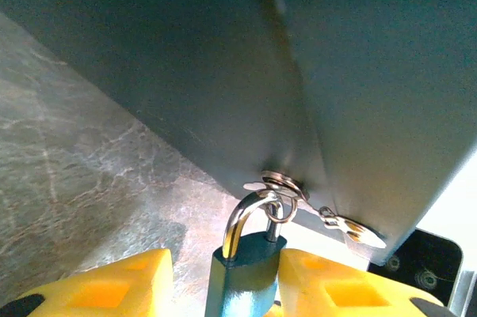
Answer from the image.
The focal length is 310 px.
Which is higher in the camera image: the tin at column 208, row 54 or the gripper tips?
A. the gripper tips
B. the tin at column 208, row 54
B
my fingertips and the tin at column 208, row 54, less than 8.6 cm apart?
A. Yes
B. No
A
